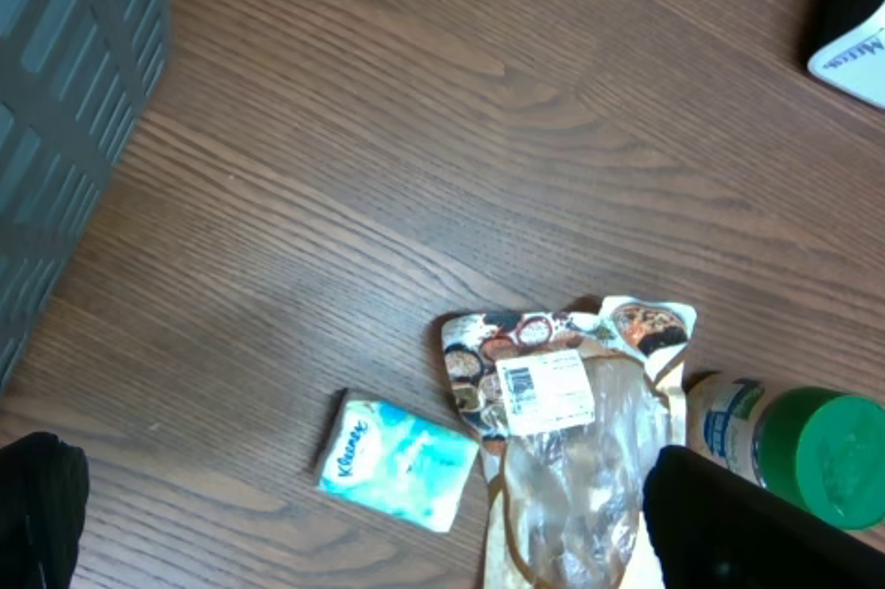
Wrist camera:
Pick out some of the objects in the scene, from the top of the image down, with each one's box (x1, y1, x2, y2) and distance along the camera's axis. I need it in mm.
- plastic food bag: [442, 297, 697, 589]; 317 mm
- small packaged item: [316, 391, 477, 534]; 308 mm

